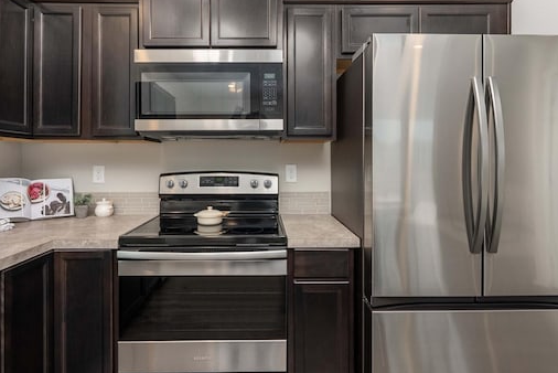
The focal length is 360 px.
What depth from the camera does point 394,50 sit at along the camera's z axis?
56.9 inches

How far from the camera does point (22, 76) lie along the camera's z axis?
6.13 feet

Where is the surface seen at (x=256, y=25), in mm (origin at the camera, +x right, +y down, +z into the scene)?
(-126, -880, 1922)

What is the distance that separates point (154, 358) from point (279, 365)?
1.93 feet

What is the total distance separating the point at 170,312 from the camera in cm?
174

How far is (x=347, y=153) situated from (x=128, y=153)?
147cm

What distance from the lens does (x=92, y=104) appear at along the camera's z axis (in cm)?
201

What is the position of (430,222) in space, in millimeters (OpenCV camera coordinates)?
(614, 143, 1498)

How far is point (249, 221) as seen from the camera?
2202mm

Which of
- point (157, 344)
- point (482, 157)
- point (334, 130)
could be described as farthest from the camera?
point (334, 130)

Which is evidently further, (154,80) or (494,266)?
(154,80)

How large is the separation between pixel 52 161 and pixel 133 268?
122cm

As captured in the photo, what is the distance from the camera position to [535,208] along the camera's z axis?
1.51 m

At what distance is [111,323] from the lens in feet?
5.54

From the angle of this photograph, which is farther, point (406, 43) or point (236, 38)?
point (236, 38)

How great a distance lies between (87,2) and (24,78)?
21.8 inches

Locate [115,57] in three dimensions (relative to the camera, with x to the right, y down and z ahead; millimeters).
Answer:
(-943, -739, 1991)

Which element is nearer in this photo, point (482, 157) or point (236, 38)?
point (482, 157)

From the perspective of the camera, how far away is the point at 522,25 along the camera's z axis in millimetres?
1992

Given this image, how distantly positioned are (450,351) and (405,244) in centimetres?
49

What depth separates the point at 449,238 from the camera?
4.95ft

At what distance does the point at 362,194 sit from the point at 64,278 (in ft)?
4.69

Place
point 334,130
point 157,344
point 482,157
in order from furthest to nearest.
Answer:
point 334,130
point 157,344
point 482,157
